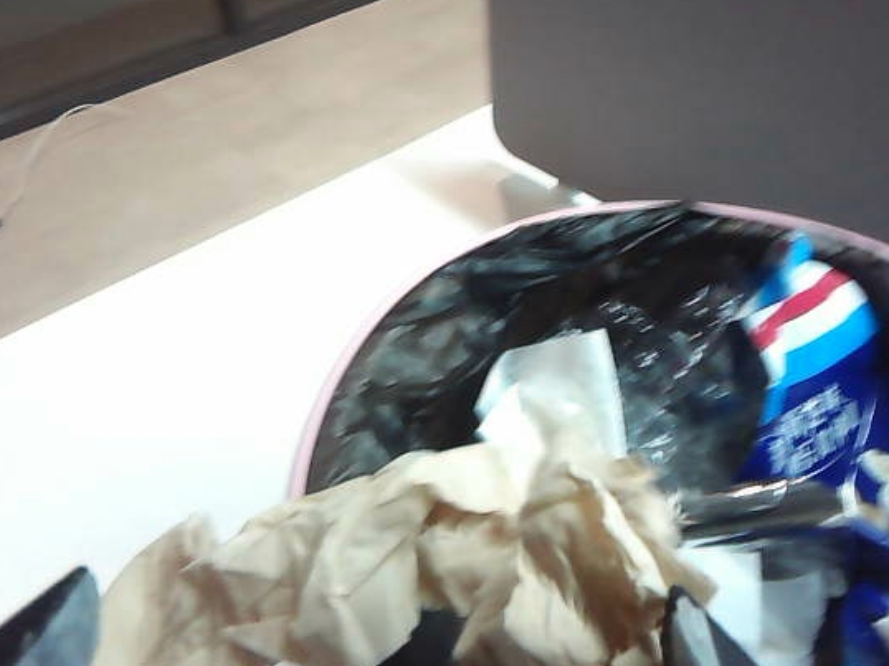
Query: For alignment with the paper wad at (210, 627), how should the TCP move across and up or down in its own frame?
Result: left: 5.2 centimeters and down: 8.8 centimeters
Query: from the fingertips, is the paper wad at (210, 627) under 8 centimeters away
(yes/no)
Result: no
